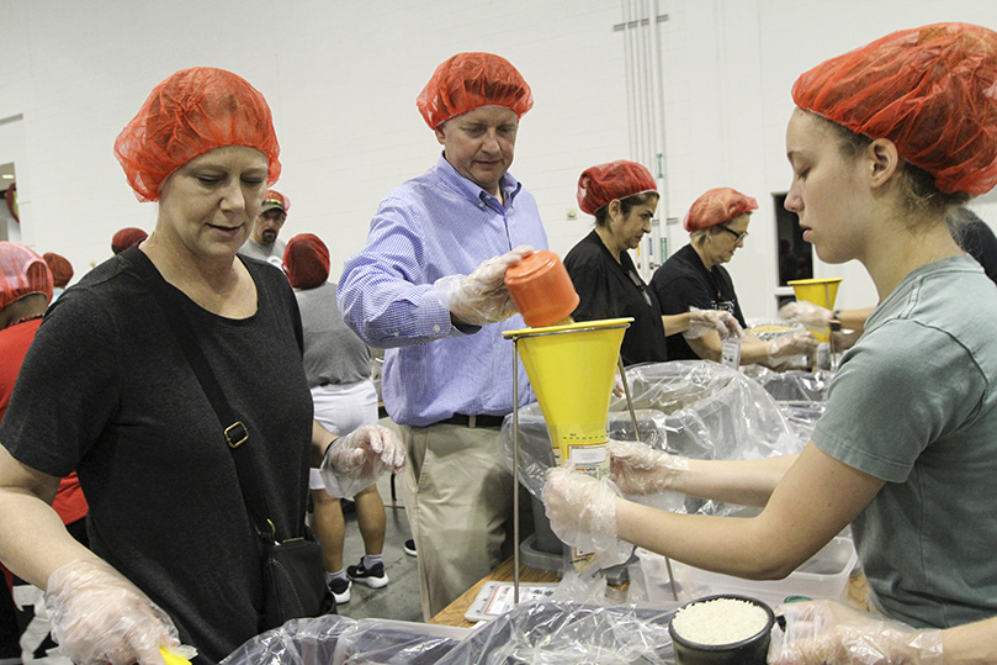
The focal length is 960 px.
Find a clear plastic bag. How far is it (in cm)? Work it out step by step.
Position in the image: (673, 420)
Edges: (500, 437), (784, 412)
Size in the image = √((784 − 500)² + (437 − 412)²) = 285 px
True size ≈ 56.9 cm
Depth = focal length × true size / size in the image = 960 × 56.9 / 285 = 191.7 cm
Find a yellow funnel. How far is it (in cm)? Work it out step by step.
Position in the image: (574, 385)
Edges: (568, 325), (585, 470)
Size in the image = √((585 − 568)² + (470 − 325)²) = 146 px
True size ≈ 20.6 cm
Depth = focal length × true size / size in the image = 960 × 20.6 / 146 = 135.5 cm
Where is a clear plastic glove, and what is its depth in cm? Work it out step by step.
Position in the image: (481, 290)
Edges: (450, 311), (533, 252)
Size in the image = √((533 − 450)² + (311 − 252)²) = 102 px
True size ≈ 17.1 cm
Depth = focal length × true size / size in the image = 960 × 17.1 / 102 = 160.9 cm
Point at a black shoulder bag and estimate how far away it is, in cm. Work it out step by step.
Position in the image: (288, 554)
Edges: (137, 247), (311, 613)
Size in the image = √((311 − 137)² + (613 − 247)²) = 405 px
True size ≈ 59.5 cm
Depth = focal length × true size / size in the image = 960 × 59.5 / 405 = 141.0 cm
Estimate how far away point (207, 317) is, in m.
1.428
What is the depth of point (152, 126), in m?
1.387
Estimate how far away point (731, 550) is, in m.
1.237
